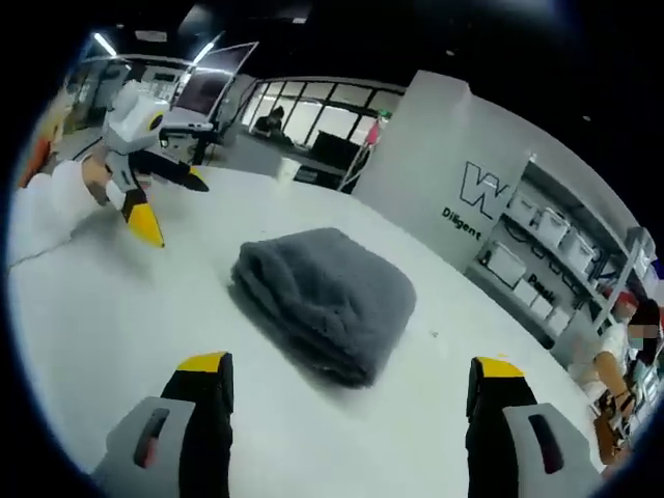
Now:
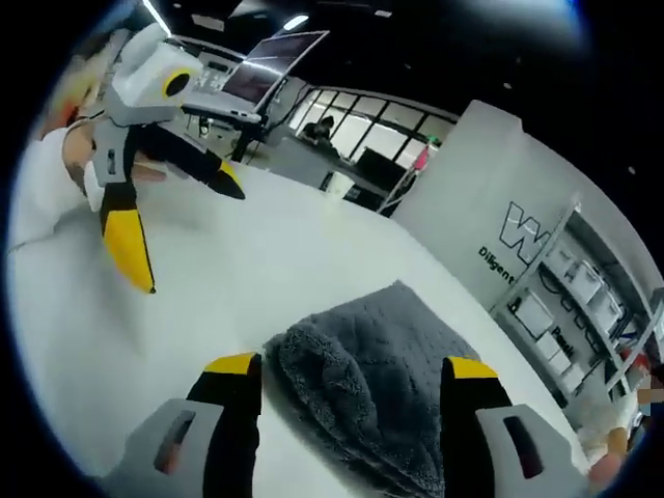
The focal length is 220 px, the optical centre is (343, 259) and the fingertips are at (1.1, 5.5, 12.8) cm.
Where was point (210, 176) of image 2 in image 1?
[182, 179]
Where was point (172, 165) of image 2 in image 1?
[156, 175]
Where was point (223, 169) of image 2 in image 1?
[192, 172]
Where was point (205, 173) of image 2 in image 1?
[179, 177]
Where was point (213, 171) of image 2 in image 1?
[184, 175]
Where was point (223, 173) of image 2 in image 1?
[192, 175]
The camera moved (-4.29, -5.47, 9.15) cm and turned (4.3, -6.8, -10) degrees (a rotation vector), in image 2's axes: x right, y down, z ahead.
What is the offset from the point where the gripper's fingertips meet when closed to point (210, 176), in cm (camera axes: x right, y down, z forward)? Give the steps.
Match in image 1: (182, 179)
Lens distortion: too large to triangulate
Depth by eye ≈ 18.5 cm
Right of the camera ≈ -13.8 cm
Down from the camera ≈ -8.5 cm
Offset = (right, down, depth) - fingertips = (-13.8, -8.5, 18.5) - (1.1, 5.5, 12.8) = (-14.9, -14.0, 5.7) cm
Between the fingers? no
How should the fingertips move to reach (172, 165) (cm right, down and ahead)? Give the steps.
Match in image 1: (156, 175)
Lens distortion: too large to triangulate
Depth by eye ≈ 15.8 cm
Right of the camera ≈ -17.5 cm
Down from the camera ≈ -9.6 cm
Offset = (right, down, depth) - fingertips = (-17.5, -9.6, 15.8) - (1.1, 5.5, 12.8) = (-18.6, -15.1, 3.0) cm
Between the fingers? no
